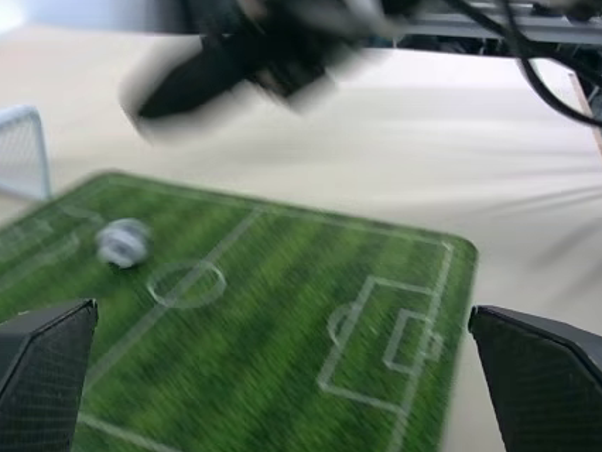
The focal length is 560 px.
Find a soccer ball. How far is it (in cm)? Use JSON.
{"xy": [123, 239], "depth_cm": 27.1}
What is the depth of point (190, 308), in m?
0.242
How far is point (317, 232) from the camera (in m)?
0.302
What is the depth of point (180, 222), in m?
0.314
